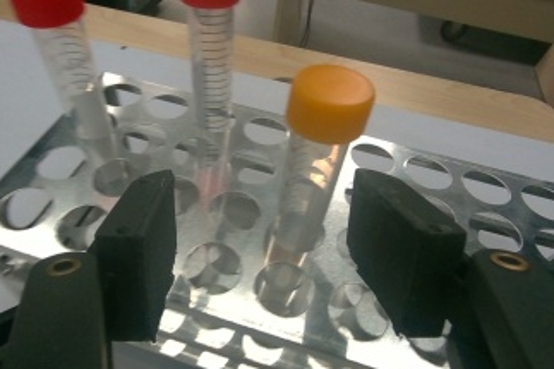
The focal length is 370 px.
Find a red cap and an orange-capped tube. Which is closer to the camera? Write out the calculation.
Red cap: at (48, 18), depth ≈ 11.1 cm
Orange-capped tube: at (331, 100), depth ≈ 8.6 cm
Compare the depths: 8.6 < 11.1
Closer: orange-capped tube
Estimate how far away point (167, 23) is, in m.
0.411
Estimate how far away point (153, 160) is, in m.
0.147
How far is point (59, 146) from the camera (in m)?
0.150
